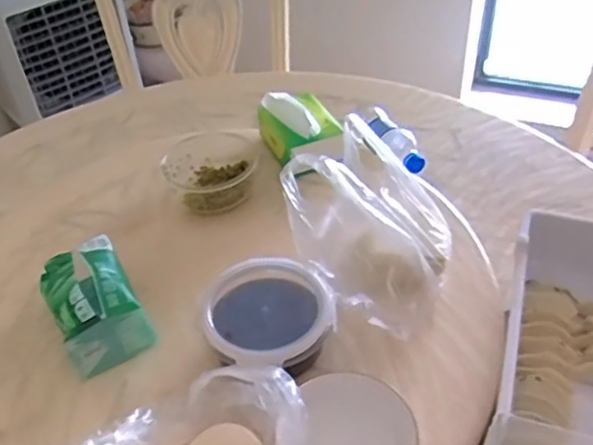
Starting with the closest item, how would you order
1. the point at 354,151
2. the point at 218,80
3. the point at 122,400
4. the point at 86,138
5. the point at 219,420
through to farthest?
the point at 219,420, the point at 122,400, the point at 354,151, the point at 86,138, the point at 218,80

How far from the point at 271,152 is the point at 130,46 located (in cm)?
137.7

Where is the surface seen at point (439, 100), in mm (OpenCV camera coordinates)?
(273, -234, 1212)

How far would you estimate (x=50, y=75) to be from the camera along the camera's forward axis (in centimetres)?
206.6

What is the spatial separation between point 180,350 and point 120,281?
10.6cm

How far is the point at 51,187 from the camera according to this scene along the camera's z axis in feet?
3.437

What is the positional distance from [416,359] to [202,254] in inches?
13.69

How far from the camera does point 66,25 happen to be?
2.020 meters

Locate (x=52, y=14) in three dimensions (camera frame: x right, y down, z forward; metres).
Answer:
(-0.793, -0.676, 1.975)

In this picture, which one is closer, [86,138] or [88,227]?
[88,227]

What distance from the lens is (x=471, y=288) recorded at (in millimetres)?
790

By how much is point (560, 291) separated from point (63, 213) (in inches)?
28.87

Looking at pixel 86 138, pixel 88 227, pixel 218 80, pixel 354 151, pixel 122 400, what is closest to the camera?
pixel 122 400

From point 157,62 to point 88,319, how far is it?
1.912 metres

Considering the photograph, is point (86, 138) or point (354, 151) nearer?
point (354, 151)

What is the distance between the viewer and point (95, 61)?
2135 millimetres

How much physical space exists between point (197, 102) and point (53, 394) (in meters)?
0.795

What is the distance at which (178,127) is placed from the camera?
1230 mm

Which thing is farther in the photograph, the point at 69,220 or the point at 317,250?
the point at 69,220

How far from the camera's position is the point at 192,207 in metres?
0.894

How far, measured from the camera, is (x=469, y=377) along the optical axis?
69.2 cm

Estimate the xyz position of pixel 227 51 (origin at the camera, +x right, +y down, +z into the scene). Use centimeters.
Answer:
(-18.6, -46.1, 166.5)

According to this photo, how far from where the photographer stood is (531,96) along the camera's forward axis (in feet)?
8.347
